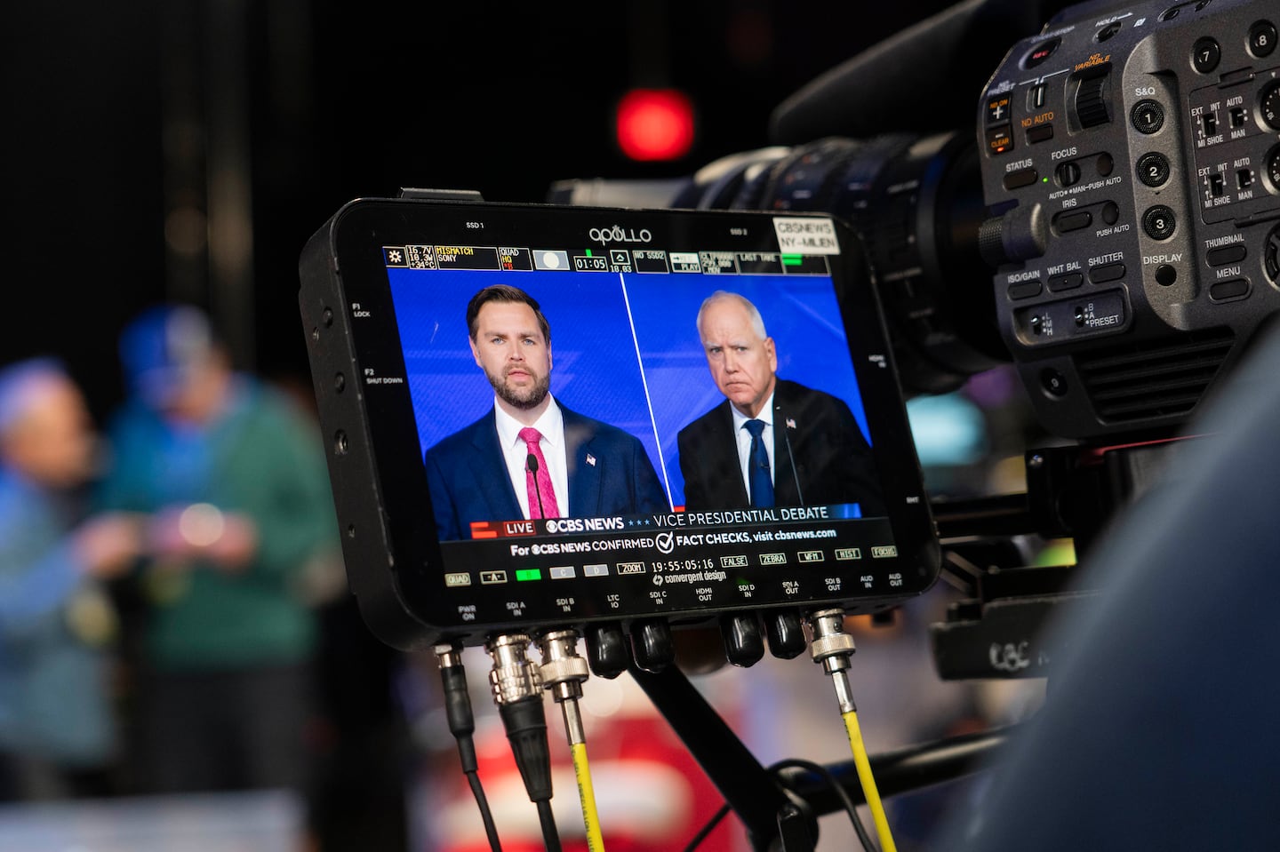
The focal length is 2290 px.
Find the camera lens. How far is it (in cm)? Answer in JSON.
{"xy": [896, 238], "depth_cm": 86.7}
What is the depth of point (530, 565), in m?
0.704
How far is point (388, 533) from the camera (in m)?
0.687
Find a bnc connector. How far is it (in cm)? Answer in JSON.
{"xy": [834, 651], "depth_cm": 73.8}
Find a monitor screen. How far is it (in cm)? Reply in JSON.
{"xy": [610, 415], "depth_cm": 73.5}
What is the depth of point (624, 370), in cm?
74.2
